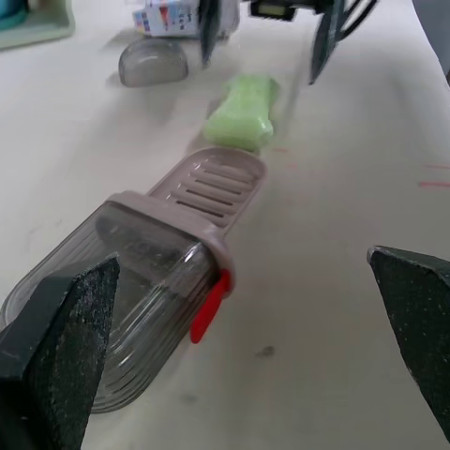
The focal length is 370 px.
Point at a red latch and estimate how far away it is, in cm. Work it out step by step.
Position in the image: (204, 318)
Edge pixels: (191, 340), (229, 272)
Span in the image = √((229 - 191)² + (340 - 272)²) = 78 px
Actual span ≈ 3.3 cm
Depth = focal length · actual span / span in the image = 370 · 3.3 / 78 = 15.7 cm
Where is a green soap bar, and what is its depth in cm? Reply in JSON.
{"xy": [240, 124], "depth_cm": 25.2}
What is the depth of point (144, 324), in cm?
13.3
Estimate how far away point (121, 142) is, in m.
0.28
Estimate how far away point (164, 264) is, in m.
0.14
